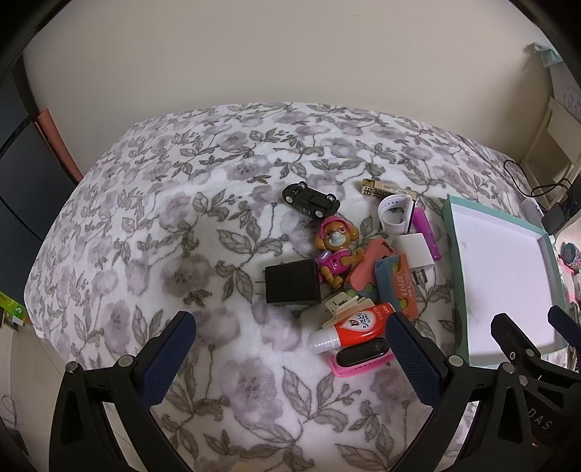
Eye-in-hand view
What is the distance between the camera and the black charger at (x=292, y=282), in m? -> 0.212m
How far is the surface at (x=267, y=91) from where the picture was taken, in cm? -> 47.4cm
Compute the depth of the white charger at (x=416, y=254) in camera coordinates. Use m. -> 0.222m
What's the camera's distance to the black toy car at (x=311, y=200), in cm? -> 26.9cm
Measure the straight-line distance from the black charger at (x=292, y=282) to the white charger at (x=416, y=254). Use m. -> 0.142m
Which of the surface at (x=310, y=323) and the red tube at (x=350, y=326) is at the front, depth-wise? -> the red tube at (x=350, y=326)
